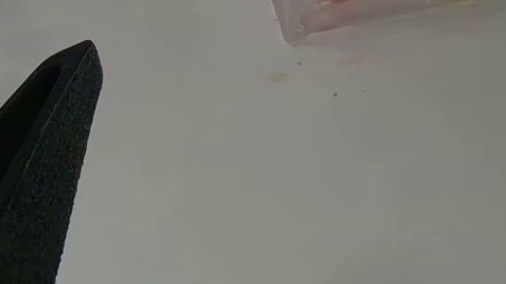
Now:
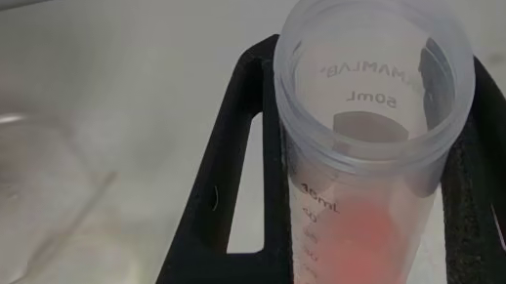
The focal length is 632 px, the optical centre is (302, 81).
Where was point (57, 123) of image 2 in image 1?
out of view
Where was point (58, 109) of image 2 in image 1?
out of view
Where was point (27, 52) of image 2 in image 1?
out of view
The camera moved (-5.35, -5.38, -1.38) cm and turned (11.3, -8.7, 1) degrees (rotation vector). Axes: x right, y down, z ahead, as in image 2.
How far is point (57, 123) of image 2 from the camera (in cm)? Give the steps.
Same point in image 1: out of view, so can't triangulate
Depth by eye: about 39.6 cm
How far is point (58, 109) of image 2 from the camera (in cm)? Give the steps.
Same point in image 1: out of view, so can't triangulate
Depth by eye: about 40.2 cm
